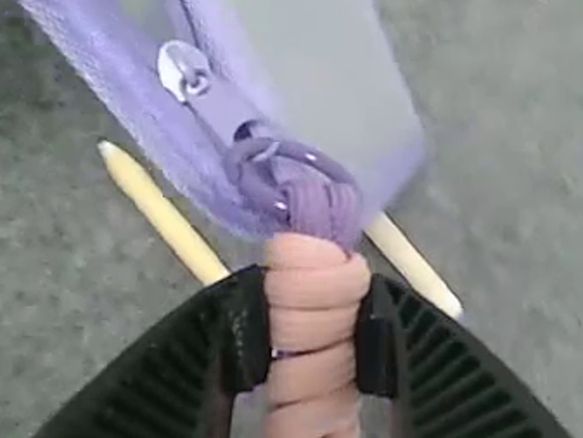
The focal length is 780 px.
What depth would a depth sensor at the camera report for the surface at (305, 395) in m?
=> Roughly 0.120m from the viewpoint.
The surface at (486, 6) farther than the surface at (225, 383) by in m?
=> My estimate is 0.281m.
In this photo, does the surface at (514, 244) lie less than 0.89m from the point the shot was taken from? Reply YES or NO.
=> YES
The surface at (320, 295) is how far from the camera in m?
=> 0.124m or so.
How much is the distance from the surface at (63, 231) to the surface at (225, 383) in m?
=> 0.198m
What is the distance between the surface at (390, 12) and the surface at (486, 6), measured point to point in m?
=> ~0.062m
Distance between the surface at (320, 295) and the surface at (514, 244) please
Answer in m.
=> My estimate is 0.277m.
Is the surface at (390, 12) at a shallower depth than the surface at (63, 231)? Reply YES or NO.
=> NO
